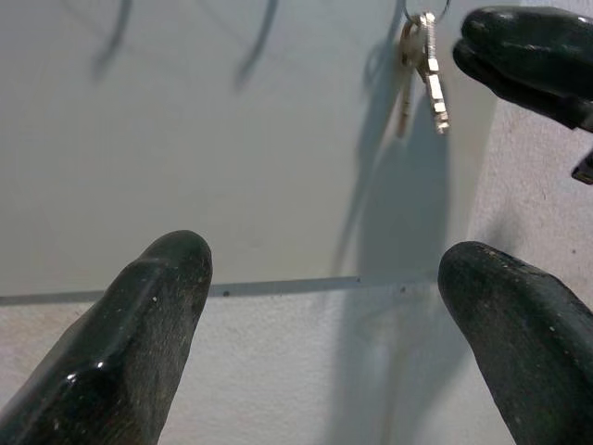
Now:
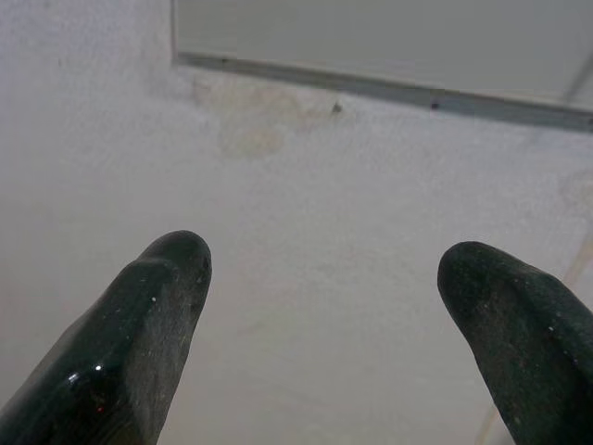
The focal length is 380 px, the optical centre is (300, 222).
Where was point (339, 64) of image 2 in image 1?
hidden
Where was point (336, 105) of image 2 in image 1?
hidden
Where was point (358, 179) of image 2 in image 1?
hidden
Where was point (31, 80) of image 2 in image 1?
out of view
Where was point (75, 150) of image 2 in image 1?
out of view
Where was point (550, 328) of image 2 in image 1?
on the gripper
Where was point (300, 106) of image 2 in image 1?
hidden
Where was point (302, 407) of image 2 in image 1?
out of view
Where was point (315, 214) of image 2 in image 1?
hidden
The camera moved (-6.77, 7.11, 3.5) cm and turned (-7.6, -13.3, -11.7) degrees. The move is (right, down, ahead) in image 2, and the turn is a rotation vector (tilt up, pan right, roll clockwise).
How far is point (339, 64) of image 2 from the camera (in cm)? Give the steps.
Match in image 1: hidden, so can't triangulate
Depth ≈ 20.8 cm
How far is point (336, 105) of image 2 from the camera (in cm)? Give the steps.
Match in image 1: hidden, so can't triangulate
Depth ≈ 22.0 cm
